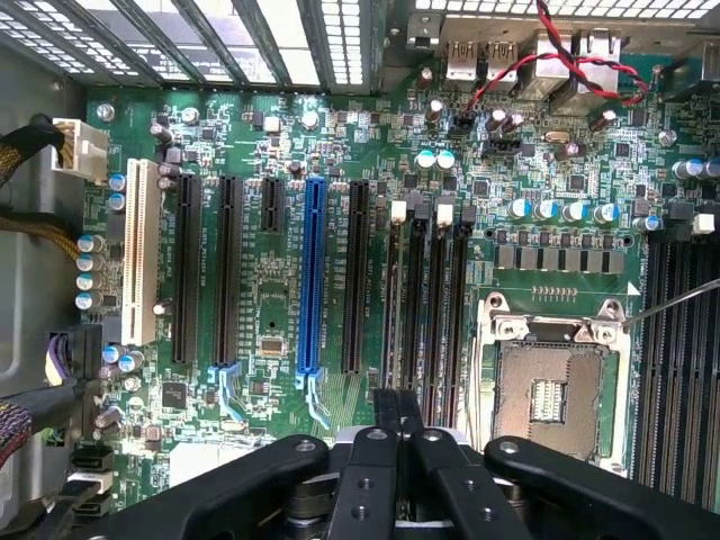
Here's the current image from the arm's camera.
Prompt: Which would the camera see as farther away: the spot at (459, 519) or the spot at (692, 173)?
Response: The spot at (692, 173)

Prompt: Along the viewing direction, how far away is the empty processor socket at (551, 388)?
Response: About 21.2 cm

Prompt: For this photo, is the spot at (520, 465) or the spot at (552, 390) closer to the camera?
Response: The spot at (520, 465)

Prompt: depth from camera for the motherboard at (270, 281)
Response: About 21.6 cm

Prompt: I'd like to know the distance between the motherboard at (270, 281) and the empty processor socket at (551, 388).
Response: About 14.6 cm

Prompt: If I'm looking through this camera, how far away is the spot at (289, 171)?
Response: About 21.4 cm

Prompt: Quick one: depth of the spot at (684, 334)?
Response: About 21.0 cm

